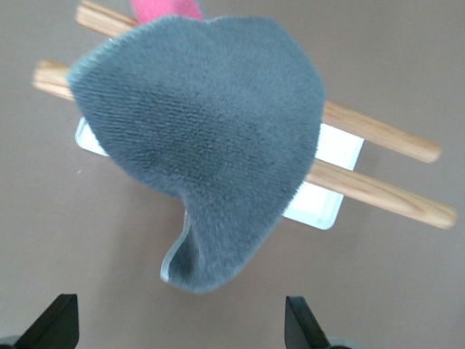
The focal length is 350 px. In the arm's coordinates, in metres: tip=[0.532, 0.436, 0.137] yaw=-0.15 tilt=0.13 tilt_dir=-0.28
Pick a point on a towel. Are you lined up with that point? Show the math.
Towel: at (203, 119)
Spot straight below the gripper: (172, 215)
Offset right in the image: about 0.007 m
Offset up in the image: about 0.083 m
Image right, in the arm's axes = (cos(yaw), sin(yaw)) = (cos(-0.15), sin(-0.15)) = (0.989, -0.149)
Image up, in the arm's axes = (-sin(yaw), cos(yaw)) = (0.149, 0.989)
Move = offset right * image right + offset up * image up = 0.007 * (0.989, -0.149) + 0.083 * (0.149, 0.989) = (0.019, 0.081) m
Goal = tip + move = (0.532, 0.436) + (0.019, 0.081) = (0.551, 0.517) m
Length of the move = sqrt(0.019^2 + 0.081^2) = 0.083 m
Lined up (within 0.02 m)? 0.083 >= 0.02, so no
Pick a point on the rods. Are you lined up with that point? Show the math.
Rods: at (384, 134)
Spot straight below the gripper: (172, 215)
Offset right in the image: about 0.129 m
Offset up in the image: about 0.076 m
Image right, in the arm's axes = (cos(yaw), sin(yaw)) = (cos(-0.15), sin(-0.15)) = (0.989, -0.149)
Image up, in the arm's axes = (-sin(yaw), cos(yaw)) = (0.149, 0.989)
Move = offset right * image right + offset up * image up = 0.129 * (0.989, -0.149) + 0.076 * (0.149, 0.989) = (0.139, 0.056) m
Goal = tip + move = (0.532, 0.436) + (0.139, 0.056) = (0.671, 0.492) m
Length of the move = sqrt(0.139^2 + 0.056^2) = 0.150 m
Lined up (within 0.02 m)? 0.150 >= 0.02, so no
